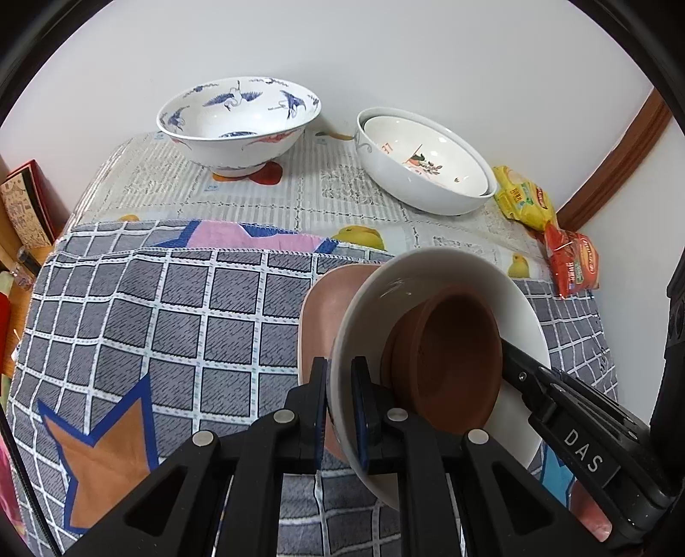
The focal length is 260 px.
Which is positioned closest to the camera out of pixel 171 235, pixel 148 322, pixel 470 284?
pixel 470 284

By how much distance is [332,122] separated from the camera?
1.089 ft

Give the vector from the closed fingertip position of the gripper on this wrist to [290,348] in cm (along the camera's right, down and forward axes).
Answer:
(-3.6, 0.4, 6.3)

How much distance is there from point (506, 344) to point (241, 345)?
0.18 m

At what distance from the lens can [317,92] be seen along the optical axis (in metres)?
0.29

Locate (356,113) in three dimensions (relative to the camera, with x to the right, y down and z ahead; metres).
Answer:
(0.027, -0.274, 0.321)

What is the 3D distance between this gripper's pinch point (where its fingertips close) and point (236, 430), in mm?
95

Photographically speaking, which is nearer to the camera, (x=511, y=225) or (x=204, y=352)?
(x=204, y=352)

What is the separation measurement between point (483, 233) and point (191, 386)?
1.243 ft

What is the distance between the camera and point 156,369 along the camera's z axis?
153 millimetres

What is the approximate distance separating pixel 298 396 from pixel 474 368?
0.298ft

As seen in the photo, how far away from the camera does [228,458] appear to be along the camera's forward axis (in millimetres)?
62

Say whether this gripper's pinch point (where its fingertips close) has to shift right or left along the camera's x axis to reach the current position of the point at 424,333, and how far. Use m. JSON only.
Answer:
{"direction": "right", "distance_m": 0.045}

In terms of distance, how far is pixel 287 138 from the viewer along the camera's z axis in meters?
0.21

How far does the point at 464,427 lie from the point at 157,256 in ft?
0.82

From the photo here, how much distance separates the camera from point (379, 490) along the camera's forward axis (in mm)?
75

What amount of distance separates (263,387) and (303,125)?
0.23 metres

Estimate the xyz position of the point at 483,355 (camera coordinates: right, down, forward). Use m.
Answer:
(0.076, 0.030, 0.120)

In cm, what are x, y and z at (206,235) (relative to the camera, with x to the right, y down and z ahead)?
(-11.4, -5.5, 20.4)

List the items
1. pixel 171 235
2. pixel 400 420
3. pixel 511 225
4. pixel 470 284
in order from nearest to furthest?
pixel 400 420
pixel 470 284
pixel 171 235
pixel 511 225

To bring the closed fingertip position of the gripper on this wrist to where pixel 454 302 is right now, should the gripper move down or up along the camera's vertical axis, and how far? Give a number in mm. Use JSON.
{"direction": "up", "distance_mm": 33}

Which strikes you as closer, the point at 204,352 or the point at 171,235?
the point at 204,352

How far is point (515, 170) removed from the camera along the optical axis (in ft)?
1.33

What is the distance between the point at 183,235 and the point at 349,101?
29.5 cm

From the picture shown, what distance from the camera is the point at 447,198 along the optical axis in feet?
0.80

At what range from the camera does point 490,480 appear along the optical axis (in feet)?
0.15

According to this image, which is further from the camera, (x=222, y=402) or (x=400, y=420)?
(x=222, y=402)
